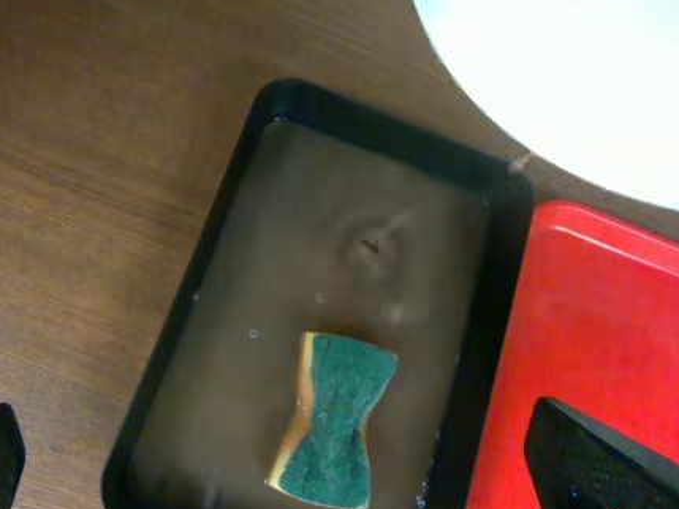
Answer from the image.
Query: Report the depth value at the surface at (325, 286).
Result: About 332 millimetres
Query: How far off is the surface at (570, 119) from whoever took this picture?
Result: About 184 millimetres
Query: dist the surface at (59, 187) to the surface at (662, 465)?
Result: About 327 millimetres
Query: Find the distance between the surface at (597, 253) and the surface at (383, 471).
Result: About 218 millimetres
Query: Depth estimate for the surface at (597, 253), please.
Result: About 389 millimetres
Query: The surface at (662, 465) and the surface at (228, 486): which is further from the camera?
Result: The surface at (228, 486)
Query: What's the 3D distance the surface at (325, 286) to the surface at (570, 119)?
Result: About 185 millimetres
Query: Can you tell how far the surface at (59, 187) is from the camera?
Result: About 305 millimetres
